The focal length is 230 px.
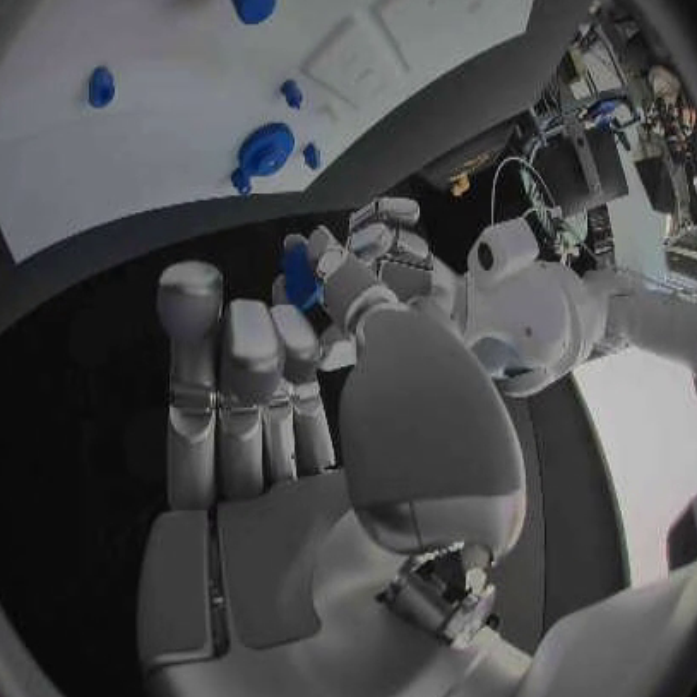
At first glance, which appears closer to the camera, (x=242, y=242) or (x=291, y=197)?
(x=291, y=197)

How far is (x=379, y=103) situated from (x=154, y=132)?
23.3cm

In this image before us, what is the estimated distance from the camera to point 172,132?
0.343 feet

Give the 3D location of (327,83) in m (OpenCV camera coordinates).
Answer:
(-0.015, -0.181, 0.144)

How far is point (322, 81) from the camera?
0.140 m

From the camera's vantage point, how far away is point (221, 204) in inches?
9.76

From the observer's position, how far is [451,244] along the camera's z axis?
243.1 centimetres

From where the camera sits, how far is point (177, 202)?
18.0cm

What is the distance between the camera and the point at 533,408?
156.6 centimetres

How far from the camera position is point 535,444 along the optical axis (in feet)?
4.382

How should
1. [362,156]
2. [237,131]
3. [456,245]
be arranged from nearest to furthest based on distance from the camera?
[237,131], [362,156], [456,245]

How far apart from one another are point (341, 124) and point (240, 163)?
0.414 ft

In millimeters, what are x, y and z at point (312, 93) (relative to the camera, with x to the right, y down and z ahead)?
(-29, -182, 153)

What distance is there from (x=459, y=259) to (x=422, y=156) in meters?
2.284

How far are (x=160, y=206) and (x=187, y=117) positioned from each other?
0.099 meters

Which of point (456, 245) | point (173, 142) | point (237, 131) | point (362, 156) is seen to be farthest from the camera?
point (456, 245)

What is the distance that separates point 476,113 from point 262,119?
0.440 metres

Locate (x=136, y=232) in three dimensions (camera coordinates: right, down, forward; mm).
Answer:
(-228, -99, 168)

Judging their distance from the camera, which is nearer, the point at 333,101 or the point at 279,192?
the point at 333,101

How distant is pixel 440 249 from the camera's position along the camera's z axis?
2.512 metres

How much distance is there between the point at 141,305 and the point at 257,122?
18.67 inches

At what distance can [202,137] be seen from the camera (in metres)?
0.130

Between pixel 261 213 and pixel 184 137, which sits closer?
pixel 184 137
